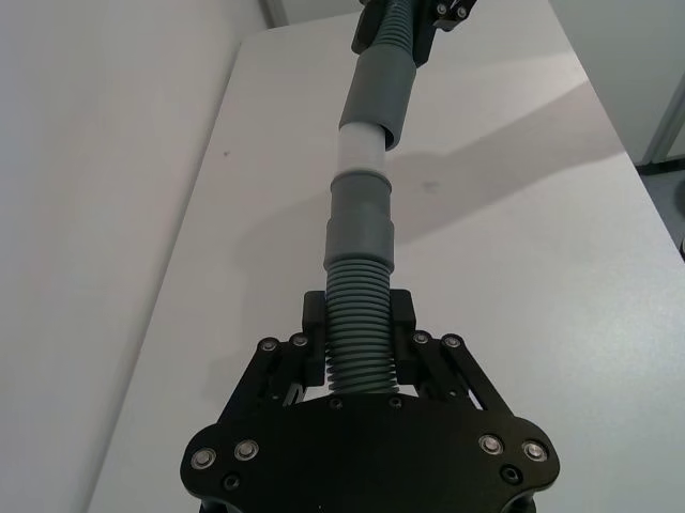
1. Range to the point at <54, 121>?
(a) 12.5 in
(b) 38.6 in
(c) 22.0 in
a
2. What's the camera depth reading for the point at <648, 311>?
(a) 11.5 in
(b) 17.2 in
(c) 38.5 in
(d) 25.8 in
a
3. checking depth order, the point at <358, 221> or the point at <585, 136> nearer the camera?
(a) the point at <358, 221>
(b) the point at <585, 136>
a
4. What is the depth value of the point at <246, 205>?
(a) 9.5 in
(b) 18.1 in
b
5. Estimate how far the point at <648, 311> lies from the point at <54, 121> in the physical scene.
(a) 18.0 in
(b) 4.8 in
(c) 7.4 in
(d) 11.6 in
a
